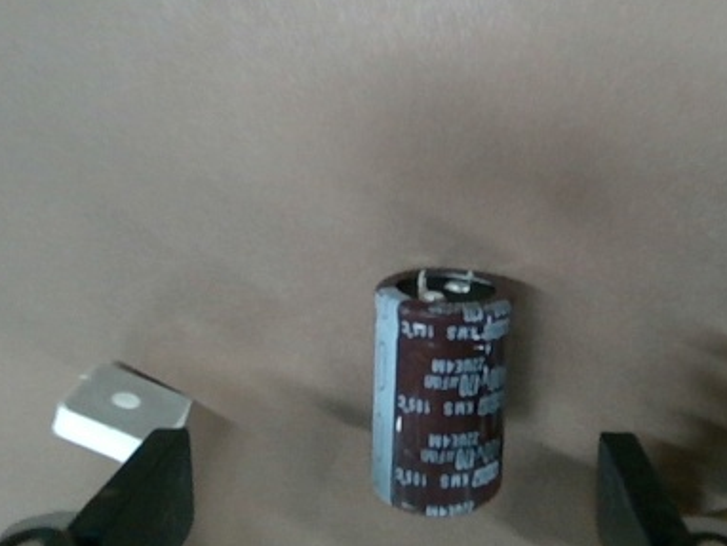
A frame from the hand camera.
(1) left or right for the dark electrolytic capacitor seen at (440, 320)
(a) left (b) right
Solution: b
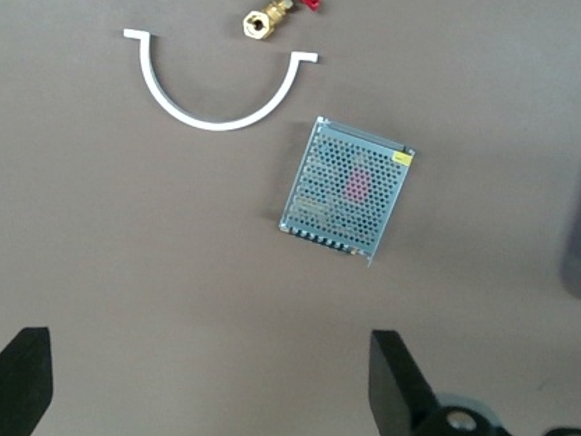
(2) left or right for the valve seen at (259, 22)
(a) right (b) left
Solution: a
